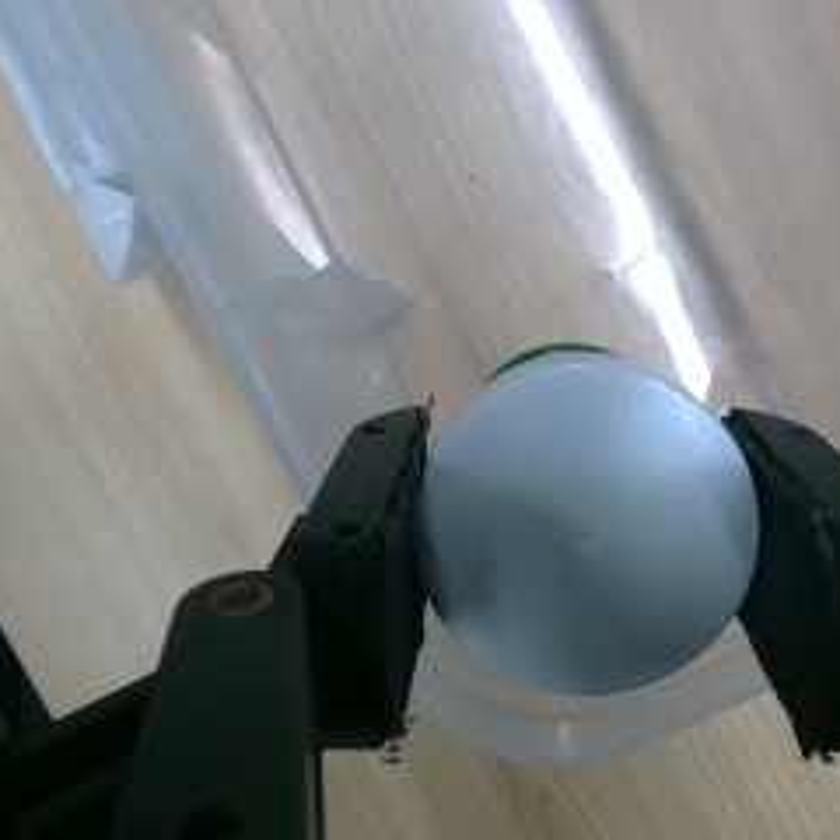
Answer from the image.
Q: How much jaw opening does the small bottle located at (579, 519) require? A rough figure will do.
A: 4 cm
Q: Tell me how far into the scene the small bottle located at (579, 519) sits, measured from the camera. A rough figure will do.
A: 8 cm
